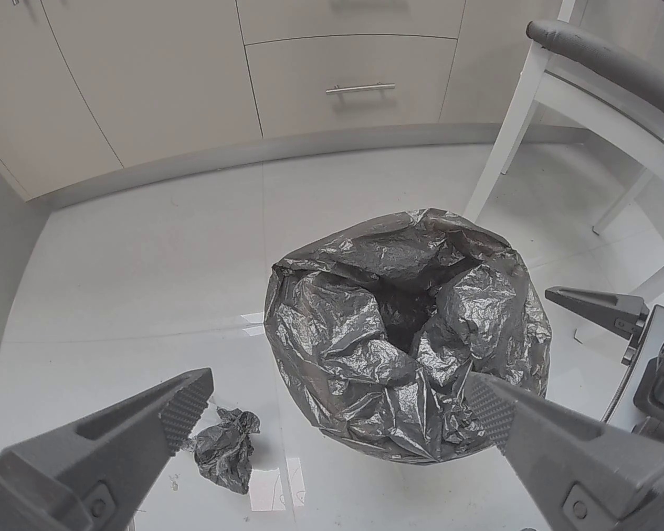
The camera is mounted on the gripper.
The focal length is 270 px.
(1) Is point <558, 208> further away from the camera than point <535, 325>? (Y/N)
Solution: Y.
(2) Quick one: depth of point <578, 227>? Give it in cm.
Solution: 58.4 cm.
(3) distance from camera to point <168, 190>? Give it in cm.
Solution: 67.0 cm.
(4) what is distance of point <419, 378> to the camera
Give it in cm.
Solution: 19.4 cm.
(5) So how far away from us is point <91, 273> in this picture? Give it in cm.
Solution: 53.0 cm.
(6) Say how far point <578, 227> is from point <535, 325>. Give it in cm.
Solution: 63.7 cm.
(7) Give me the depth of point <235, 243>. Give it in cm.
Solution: 57.2 cm.
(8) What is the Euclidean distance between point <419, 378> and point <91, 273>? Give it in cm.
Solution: 73.6 cm.
